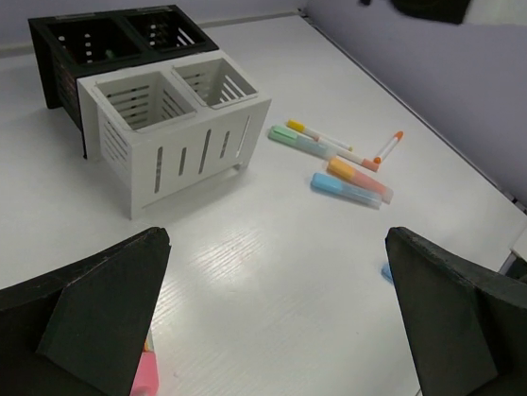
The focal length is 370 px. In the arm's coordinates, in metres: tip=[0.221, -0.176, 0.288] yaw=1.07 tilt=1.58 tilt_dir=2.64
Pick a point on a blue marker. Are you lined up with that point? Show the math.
Blue marker: pixel (322, 182)
Going straight down, the gripper lands at: (192, 388)
Error right in the image: about 0.148 m
Error up in the image: about 0.291 m
Image right, in the arm's axes = (cos(yaw), sin(yaw)) = (cos(1.07), sin(1.07)) = (0.480, 0.877)
Image up, in the arm's axes = (-sin(yaw), cos(yaw)) = (-0.877, 0.480)
Move = error right * image right + error up * image up = 0.148 * (0.480, 0.877) + 0.291 * (-0.877, 0.480) = (-0.184, 0.269) m
Target = tip + move = (0.221, -0.176) + (-0.184, 0.269) = (0.037, 0.093) m
Length of the move = sqrt((-0.184)^2 + 0.269^2) = 0.326 m
Lined up (within 0.02 m)? 0.326 >= 0.02, so no
